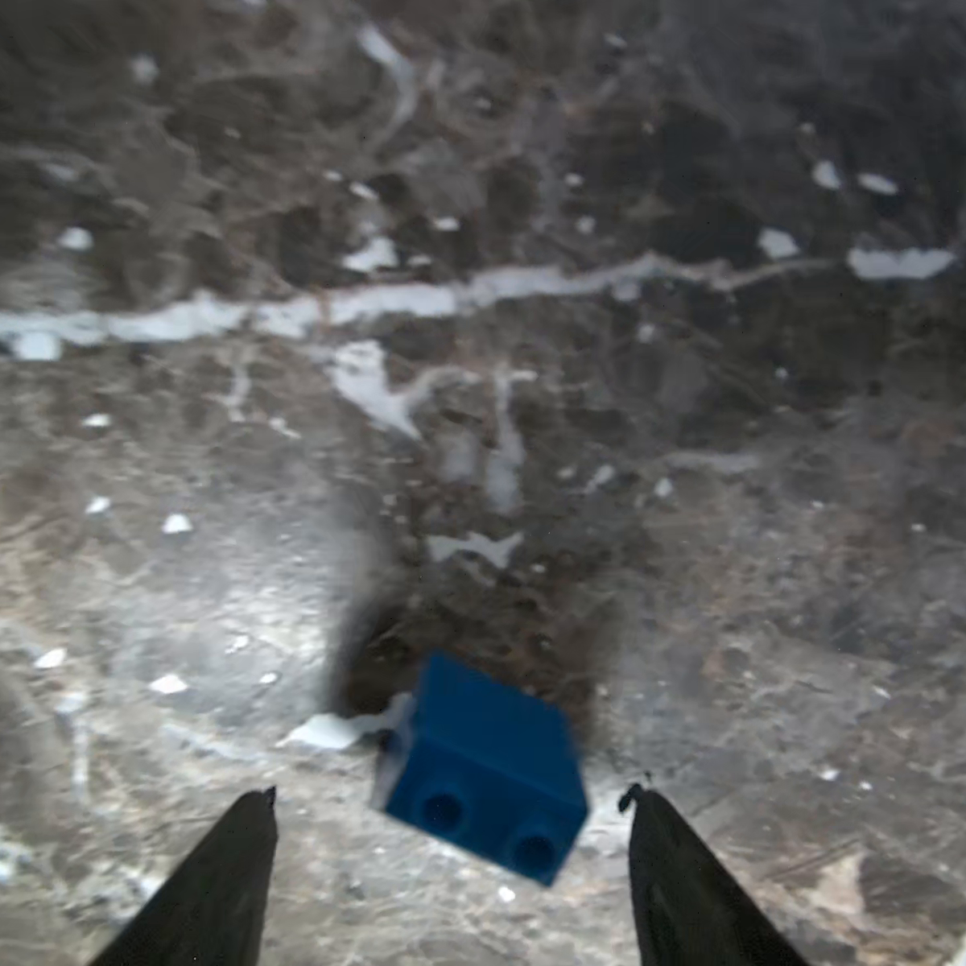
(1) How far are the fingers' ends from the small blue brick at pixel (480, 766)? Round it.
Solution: 1 cm
